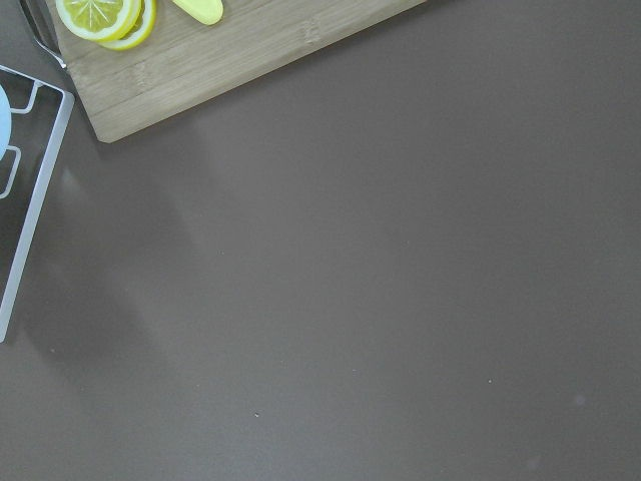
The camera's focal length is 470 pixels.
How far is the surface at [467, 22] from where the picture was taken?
The depth is 35.5 centimeters.

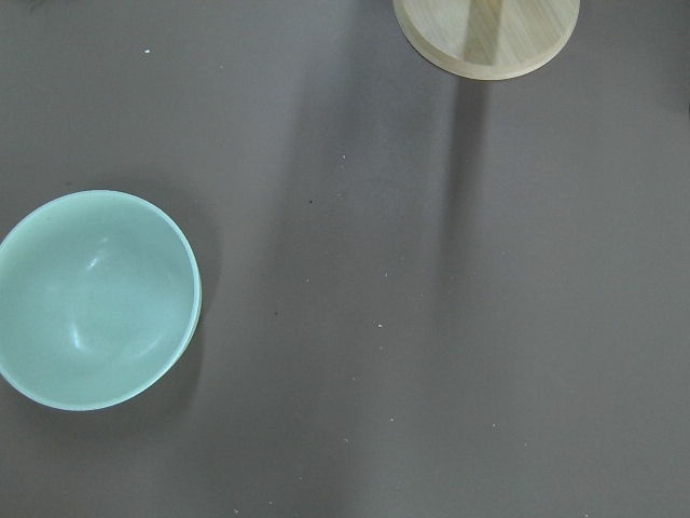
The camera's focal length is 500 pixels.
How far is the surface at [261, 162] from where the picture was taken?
The depth is 38.4 centimeters.

